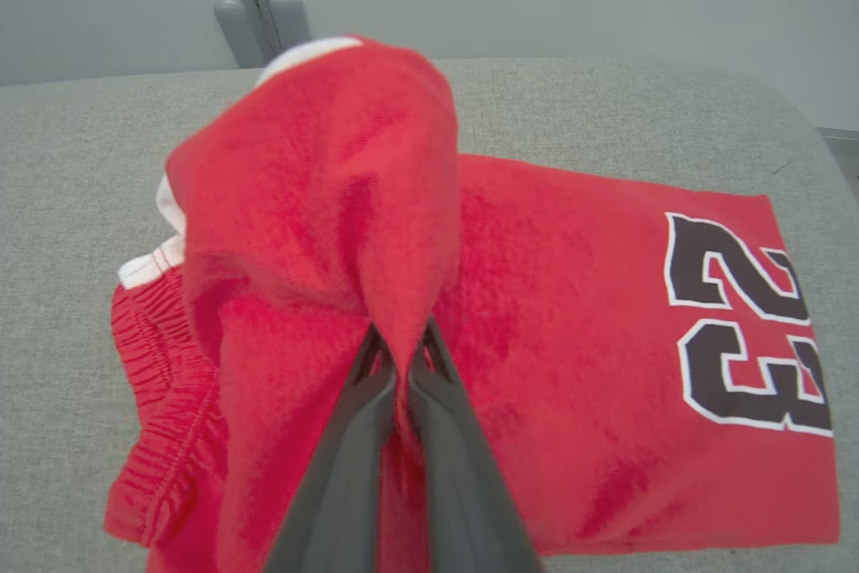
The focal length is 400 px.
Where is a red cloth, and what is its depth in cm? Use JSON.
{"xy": [558, 358], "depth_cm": 16.6}
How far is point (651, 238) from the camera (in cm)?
19.0
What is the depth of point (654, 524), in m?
0.149
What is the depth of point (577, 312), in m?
0.174
